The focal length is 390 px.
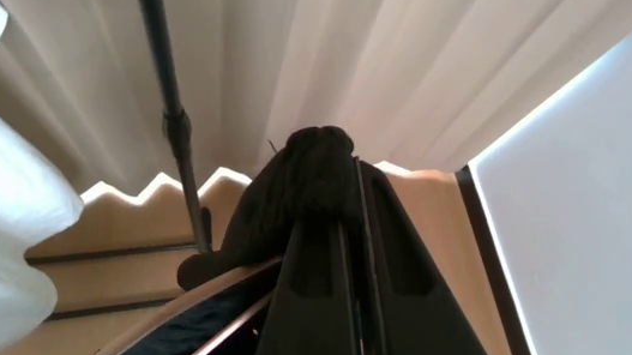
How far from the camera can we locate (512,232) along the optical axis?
129.8 centimetres

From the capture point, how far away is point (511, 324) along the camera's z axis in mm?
1307

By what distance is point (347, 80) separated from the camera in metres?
0.915

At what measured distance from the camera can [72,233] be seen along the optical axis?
1.157 m

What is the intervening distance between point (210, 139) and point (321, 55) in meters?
0.442

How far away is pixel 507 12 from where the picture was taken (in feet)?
2.556

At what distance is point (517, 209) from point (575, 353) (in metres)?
0.443

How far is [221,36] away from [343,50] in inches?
9.73

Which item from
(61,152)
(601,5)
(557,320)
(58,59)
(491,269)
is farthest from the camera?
(491,269)

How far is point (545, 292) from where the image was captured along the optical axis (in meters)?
1.172

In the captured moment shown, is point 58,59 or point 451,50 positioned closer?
point 58,59

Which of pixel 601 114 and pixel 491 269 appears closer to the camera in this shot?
pixel 601 114

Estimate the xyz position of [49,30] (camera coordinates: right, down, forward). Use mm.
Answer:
(-423, -233, 627)

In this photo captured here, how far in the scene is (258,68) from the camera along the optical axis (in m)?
0.841

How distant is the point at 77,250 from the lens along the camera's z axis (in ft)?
3.734

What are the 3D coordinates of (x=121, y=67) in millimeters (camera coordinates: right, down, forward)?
(-384, -217, 783)

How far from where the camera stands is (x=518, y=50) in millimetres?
895

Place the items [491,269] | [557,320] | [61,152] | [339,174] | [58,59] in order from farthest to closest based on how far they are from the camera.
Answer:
[491,269] > [557,320] > [61,152] > [58,59] > [339,174]

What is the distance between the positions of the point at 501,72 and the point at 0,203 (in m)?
1.096

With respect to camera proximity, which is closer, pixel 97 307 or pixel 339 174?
pixel 339 174

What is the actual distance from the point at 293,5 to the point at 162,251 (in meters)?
0.844

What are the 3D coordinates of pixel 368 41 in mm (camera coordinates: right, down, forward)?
(108, -275, 802)

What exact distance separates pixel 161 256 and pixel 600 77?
1.294 m
